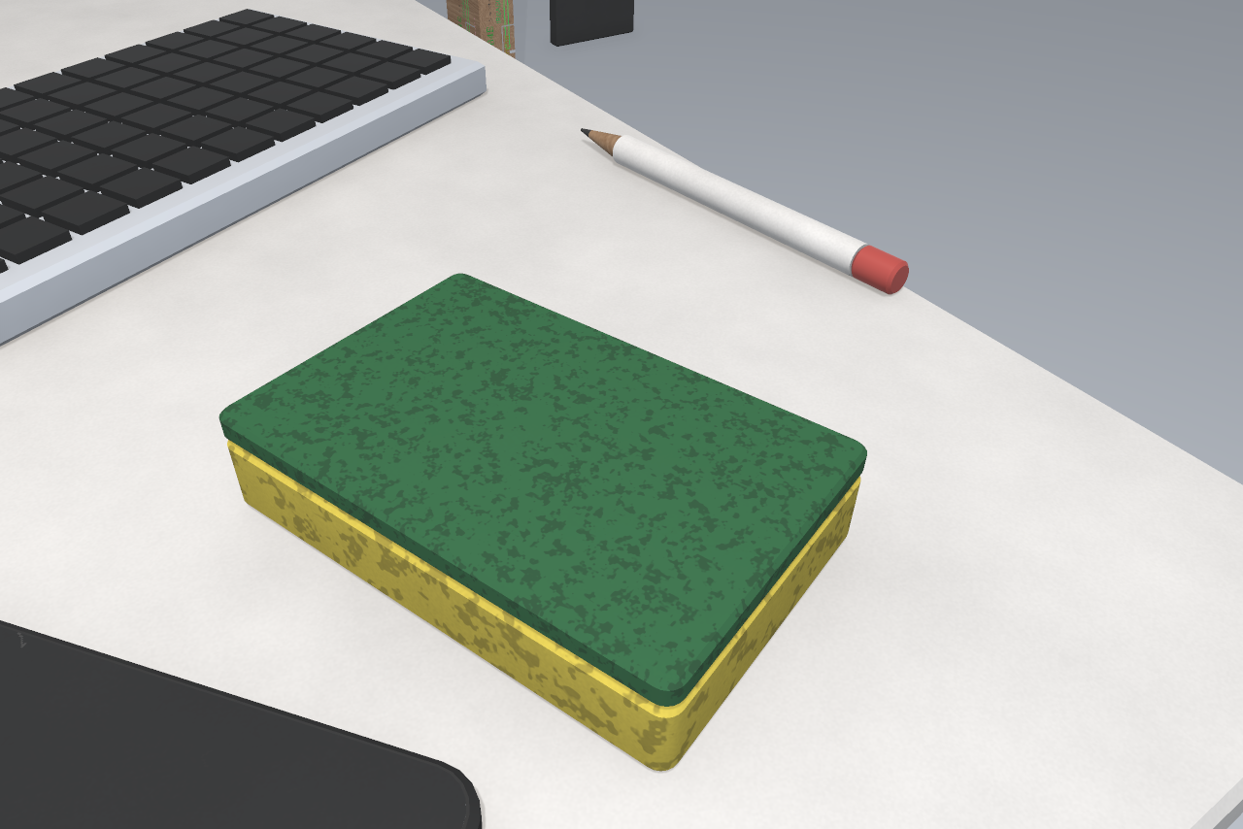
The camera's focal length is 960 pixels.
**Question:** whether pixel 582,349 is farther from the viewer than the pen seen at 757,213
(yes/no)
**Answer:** no

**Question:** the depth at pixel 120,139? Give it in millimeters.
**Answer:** around 311mm

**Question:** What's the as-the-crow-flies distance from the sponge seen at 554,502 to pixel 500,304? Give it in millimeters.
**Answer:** around 68mm

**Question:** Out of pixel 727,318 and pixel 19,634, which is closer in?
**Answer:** pixel 19,634

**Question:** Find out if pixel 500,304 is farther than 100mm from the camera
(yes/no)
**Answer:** yes

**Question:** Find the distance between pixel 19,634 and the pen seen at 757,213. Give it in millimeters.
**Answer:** around 223mm

